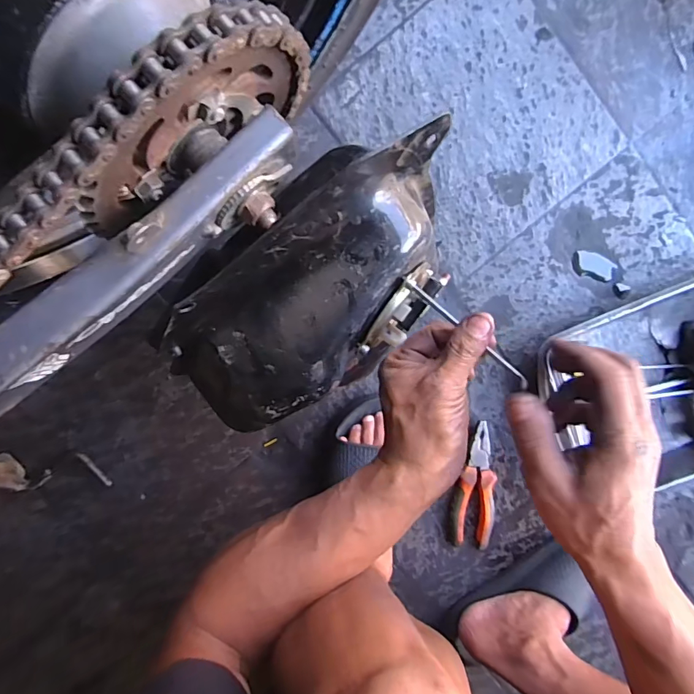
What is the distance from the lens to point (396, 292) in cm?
33.2

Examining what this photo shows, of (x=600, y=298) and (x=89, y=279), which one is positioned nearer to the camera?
(x=89, y=279)

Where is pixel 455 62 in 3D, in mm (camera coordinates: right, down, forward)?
(136, -355, 562)

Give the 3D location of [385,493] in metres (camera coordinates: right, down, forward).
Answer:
(0.027, 0.103, 0.316)

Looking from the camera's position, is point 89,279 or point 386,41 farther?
point 386,41

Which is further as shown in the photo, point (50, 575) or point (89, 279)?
point (50, 575)

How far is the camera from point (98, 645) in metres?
0.627

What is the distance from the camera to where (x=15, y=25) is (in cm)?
19.7

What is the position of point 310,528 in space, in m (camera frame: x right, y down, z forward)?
(-0.027, 0.135, 0.335)

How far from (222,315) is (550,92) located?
1.689ft

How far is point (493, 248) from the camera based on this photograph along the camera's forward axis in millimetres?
588

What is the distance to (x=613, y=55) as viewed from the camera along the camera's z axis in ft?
1.879

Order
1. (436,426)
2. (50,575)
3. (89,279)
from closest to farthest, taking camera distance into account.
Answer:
(89,279)
(436,426)
(50,575)

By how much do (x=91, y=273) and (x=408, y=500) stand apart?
245 mm

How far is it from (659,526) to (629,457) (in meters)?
0.512

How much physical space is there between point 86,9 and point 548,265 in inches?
21.57

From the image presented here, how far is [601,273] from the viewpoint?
597 millimetres

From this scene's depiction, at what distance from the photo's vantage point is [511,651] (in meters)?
0.546

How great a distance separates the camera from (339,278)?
1.031 feet

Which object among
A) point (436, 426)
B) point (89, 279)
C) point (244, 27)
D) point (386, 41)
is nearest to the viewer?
point (244, 27)

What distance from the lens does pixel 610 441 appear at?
0.874 feet

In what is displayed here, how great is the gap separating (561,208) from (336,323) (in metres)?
0.422

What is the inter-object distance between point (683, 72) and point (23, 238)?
751 millimetres
